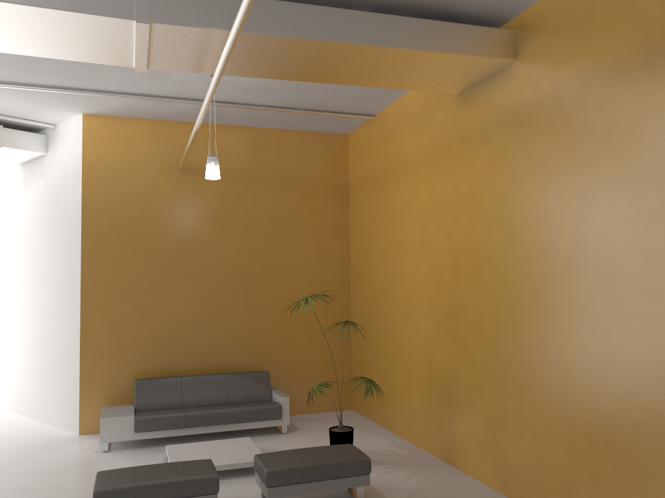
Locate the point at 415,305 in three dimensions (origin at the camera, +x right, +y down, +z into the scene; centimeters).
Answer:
(104, 71, 721)

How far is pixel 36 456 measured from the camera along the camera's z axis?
22.9 feet

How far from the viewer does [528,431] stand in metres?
5.16

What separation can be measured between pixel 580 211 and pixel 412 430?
3862 mm

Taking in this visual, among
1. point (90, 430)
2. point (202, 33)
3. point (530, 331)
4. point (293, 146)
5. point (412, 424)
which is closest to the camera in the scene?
point (202, 33)

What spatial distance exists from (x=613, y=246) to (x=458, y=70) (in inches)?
90.9

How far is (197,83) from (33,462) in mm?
4891

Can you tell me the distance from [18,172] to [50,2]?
6445mm

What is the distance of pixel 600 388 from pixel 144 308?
617 cm

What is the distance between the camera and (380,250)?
27.1 ft

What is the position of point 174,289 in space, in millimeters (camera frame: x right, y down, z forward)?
(-2322, 596, 8456)

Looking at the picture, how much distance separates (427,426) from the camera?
691cm

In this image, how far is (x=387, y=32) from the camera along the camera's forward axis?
16.2ft

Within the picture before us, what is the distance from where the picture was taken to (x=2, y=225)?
10011mm

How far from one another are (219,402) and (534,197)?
204 inches

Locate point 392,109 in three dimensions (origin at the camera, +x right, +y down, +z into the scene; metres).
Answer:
(0.82, -1.91, 7.89)

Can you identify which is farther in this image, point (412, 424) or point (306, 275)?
point (306, 275)

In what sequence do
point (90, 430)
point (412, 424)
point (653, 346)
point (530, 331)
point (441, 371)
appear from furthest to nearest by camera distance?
point (90, 430)
point (412, 424)
point (441, 371)
point (530, 331)
point (653, 346)

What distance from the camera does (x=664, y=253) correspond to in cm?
385

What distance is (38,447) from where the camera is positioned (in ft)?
24.2

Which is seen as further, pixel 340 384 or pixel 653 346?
pixel 340 384

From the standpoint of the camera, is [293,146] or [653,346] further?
[293,146]

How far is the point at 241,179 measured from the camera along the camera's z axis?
8.88 metres
